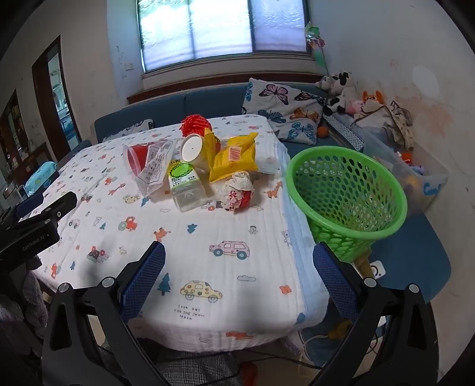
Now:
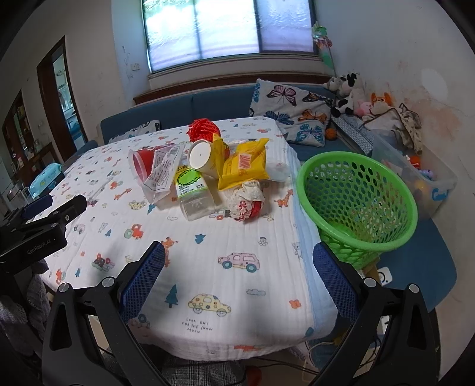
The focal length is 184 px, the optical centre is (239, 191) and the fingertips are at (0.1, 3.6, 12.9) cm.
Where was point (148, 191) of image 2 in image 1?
[142, 185]
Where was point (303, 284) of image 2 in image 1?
[293, 270]
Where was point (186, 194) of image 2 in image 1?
[179, 186]
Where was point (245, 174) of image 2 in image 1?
[235, 165]
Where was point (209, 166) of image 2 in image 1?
[201, 159]
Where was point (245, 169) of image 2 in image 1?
[235, 161]
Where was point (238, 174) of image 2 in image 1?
[228, 165]
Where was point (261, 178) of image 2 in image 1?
[251, 170]
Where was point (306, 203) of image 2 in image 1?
[296, 194]
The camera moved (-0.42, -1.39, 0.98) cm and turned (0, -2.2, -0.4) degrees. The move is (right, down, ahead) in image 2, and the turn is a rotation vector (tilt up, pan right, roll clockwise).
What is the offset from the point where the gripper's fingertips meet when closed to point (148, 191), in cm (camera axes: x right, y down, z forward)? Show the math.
Same point in image 1: (142, 185)
Lens distortion: too large to triangulate
Depth by eye ≈ 30.1 cm
Right of the camera ≈ -16.3 cm
Down from the camera ≈ 0.1 cm
Offset = (right, down, depth) - fingertips = (-16.3, 0.1, 30.1) - (0.1, 3.6, 12.9) = (-16.4, -3.5, 17.2) cm
Between the fingers? no
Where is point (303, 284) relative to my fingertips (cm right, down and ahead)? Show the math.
Same point in image 1: (293, 270)
Lens distortion: too large to triangulate
Depth by eye ≈ 18.9 cm
Right of the camera ≈ 7.6 cm
Down from the camera ≈ 11.0 cm
Offset = (right, down, depth) - fingertips = (7.6, 11.0, 18.9) - (0.1, 3.6, 12.9) = (7.5, 7.4, 6.0) cm
Between the fingers? no
